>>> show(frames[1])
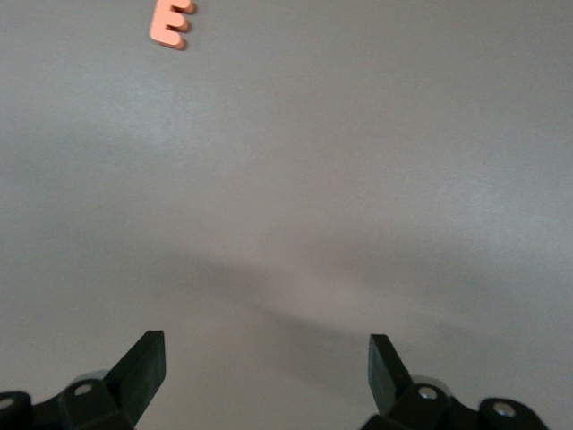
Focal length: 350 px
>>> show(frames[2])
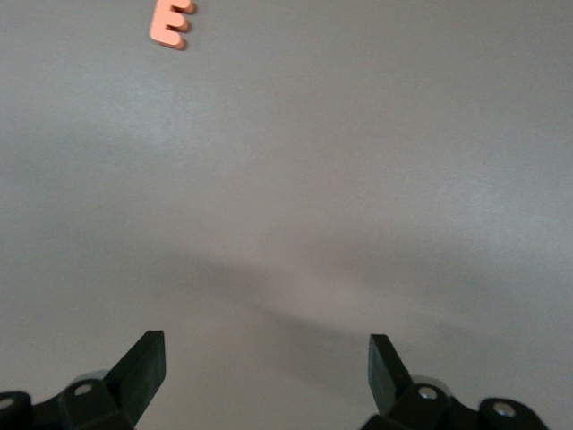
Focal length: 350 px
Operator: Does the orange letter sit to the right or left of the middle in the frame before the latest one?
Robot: left
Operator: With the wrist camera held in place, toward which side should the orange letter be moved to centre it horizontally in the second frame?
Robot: right
